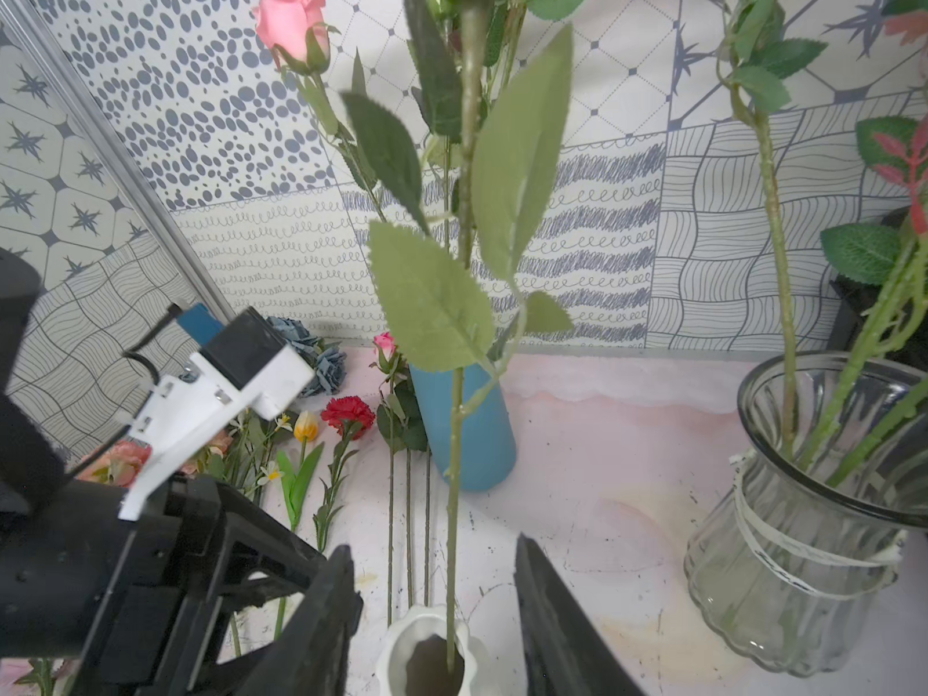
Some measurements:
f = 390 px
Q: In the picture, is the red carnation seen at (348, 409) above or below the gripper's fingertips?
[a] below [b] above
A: b
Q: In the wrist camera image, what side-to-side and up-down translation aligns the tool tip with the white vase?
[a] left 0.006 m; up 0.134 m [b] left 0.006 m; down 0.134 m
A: b
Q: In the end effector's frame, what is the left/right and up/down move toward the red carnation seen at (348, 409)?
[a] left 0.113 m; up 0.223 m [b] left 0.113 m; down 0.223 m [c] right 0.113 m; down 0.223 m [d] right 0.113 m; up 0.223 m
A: b
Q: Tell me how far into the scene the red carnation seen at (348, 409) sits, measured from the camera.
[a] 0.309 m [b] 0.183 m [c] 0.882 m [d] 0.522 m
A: d
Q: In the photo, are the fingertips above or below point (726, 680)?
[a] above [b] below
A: a
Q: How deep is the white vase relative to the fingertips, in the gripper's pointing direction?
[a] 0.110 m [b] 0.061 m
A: b
